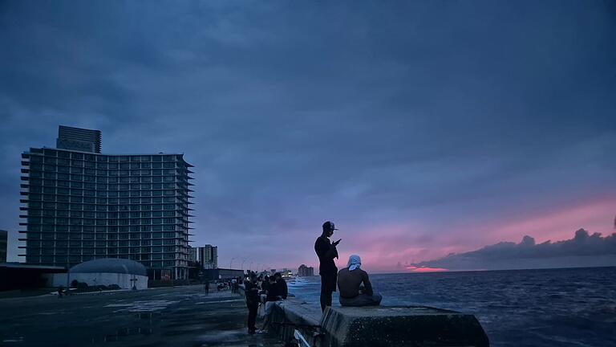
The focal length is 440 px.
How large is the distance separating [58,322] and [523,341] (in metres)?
20.9

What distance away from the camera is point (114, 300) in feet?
140

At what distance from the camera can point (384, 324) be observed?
14.0ft

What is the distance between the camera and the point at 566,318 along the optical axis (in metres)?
29.3

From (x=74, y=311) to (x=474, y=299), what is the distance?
130ft

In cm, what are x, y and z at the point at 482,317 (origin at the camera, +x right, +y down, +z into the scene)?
(1188, 981, 3005)

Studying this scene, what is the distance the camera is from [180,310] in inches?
886

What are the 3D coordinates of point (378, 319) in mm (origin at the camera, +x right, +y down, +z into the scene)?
(688, 1412, 4277)

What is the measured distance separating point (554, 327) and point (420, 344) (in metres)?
26.0

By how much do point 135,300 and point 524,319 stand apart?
32252 mm

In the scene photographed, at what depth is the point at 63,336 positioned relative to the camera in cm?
1367

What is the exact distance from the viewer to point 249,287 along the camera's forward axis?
12945 millimetres

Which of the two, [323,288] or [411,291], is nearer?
[323,288]

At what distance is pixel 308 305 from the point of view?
11977mm

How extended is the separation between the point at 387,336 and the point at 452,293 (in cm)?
6298

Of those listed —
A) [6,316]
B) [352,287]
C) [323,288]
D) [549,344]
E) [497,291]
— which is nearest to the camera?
[352,287]

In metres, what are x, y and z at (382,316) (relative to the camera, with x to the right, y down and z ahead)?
(0.72, 1.39, 4.29)

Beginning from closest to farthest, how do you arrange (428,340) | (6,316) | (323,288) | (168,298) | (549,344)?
1. (428,340)
2. (323,288)
3. (549,344)
4. (6,316)
5. (168,298)

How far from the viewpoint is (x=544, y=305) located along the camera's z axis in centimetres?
3828

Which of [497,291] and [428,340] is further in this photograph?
[497,291]

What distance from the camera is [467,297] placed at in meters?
52.1

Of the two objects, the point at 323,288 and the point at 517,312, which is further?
the point at 517,312

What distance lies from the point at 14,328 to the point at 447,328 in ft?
61.6
